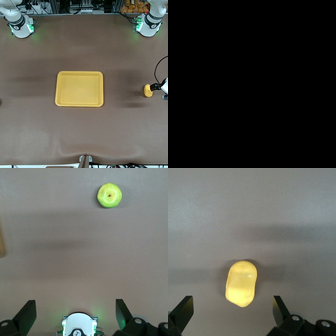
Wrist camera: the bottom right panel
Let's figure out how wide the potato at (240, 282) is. Around 5.3 cm, I'd say.
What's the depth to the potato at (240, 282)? 24.3 cm or so.
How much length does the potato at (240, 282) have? Maybe 8.5 cm.
